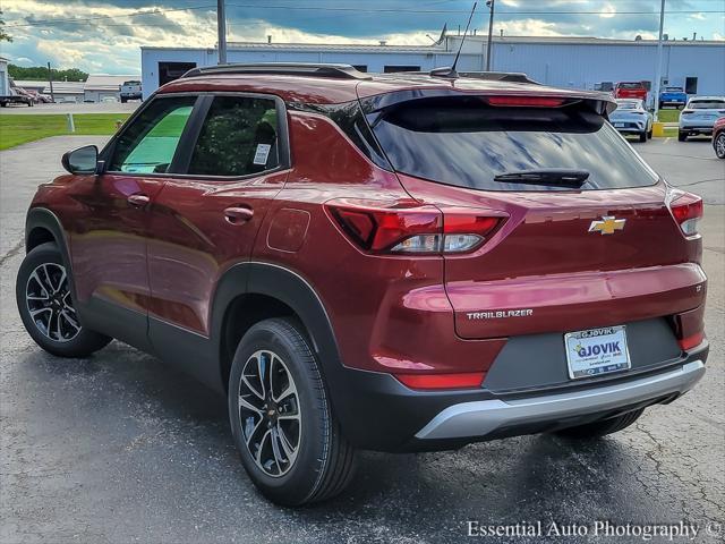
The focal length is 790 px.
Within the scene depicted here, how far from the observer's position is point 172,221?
3.91 m

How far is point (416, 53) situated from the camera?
63.1m

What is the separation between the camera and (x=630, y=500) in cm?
348

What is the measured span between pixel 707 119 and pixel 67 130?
24986mm

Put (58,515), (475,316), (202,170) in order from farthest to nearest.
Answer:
(202,170), (58,515), (475,316)

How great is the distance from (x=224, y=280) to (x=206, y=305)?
0.84 ft

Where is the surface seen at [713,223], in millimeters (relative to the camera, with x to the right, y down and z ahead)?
(5100, -700, 11422)

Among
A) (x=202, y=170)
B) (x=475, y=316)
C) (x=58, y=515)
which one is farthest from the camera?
(x=202, y=170)

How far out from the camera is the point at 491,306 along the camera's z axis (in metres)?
2.79

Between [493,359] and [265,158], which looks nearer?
[493,359]

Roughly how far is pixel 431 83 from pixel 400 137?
0.36 meters

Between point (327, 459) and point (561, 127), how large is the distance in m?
1.72

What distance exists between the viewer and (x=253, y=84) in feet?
12.5

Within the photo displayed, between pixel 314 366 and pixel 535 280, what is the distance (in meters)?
0.92

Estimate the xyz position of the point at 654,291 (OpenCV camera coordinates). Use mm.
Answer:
(1180, 80, 3176)

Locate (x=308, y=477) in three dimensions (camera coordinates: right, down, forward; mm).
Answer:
(-216, 824, 3148)

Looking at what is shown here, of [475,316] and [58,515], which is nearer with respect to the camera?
[475,316]

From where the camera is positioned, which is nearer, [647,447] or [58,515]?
[58,515]

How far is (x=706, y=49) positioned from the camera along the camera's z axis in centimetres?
6900

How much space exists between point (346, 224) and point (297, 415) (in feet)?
2.76

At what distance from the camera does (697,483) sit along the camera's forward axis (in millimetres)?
3650

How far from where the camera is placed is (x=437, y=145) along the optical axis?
3.07m

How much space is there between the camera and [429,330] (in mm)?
2750
